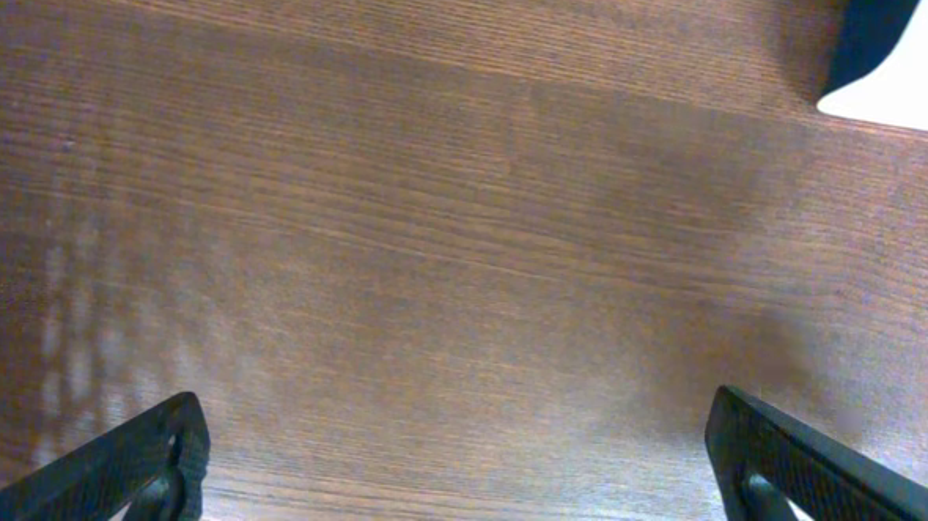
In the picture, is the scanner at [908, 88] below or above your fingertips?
above
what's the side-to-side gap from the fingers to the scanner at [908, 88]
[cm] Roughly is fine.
right 20 cm
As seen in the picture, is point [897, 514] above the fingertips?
no
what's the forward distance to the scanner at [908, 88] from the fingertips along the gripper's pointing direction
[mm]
about 165 mm
